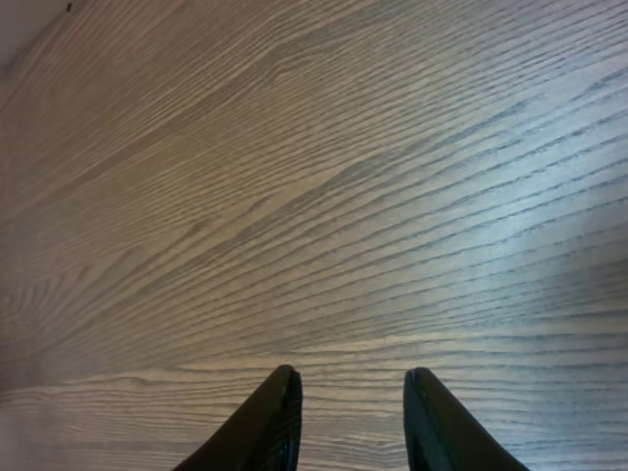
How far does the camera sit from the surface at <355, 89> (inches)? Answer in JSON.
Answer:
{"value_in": 11.1}
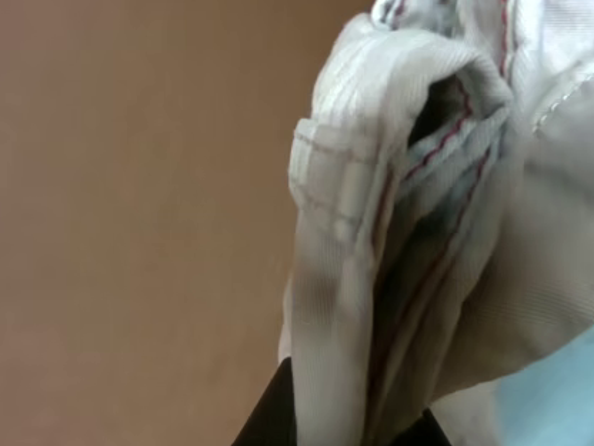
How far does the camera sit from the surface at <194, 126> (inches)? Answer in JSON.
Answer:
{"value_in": 13.6}
